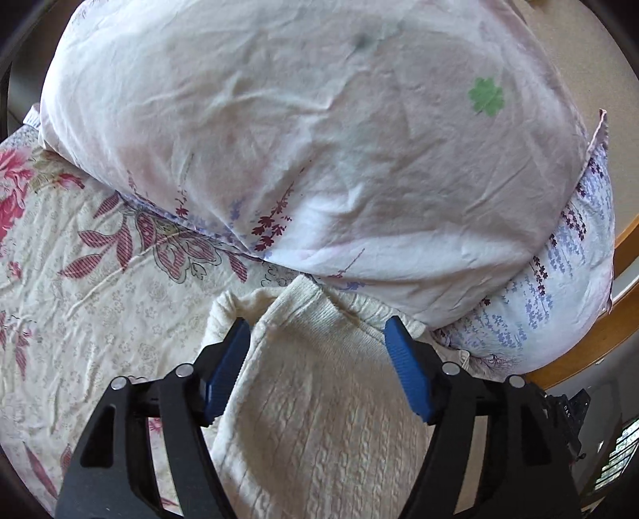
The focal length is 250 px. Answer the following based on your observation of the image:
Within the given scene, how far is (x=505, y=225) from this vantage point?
0.440ft

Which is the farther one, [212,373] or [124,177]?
[124,177]

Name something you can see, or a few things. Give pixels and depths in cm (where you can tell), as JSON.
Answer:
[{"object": "flowered bedspread", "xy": [88, 288]}, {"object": "large pale pink pillow", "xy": [319, 132], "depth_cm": 9.9}, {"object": "cream cable-knit sweater", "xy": [319, 403]}, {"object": "wooden headboard ledge", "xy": [623, 255]}]

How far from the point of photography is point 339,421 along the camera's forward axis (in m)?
0.16

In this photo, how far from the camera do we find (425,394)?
6.7 centimetres

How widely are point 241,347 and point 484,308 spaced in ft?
0.93

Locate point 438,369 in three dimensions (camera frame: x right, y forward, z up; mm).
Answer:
(43, 74, -39)

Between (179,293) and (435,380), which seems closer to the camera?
(435,380)

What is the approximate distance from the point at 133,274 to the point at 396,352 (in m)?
0.17

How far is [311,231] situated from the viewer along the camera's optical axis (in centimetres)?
14.3

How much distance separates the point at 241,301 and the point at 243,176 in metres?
0.08

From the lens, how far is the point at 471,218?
0.13 metres

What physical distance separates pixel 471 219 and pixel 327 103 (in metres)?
0.11

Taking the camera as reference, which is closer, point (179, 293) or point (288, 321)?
point (179, 293)

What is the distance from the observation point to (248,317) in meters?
0.15

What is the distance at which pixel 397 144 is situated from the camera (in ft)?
0.33

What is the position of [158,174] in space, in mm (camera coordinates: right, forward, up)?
(-91, 112, 49)

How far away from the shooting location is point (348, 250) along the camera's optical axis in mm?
146
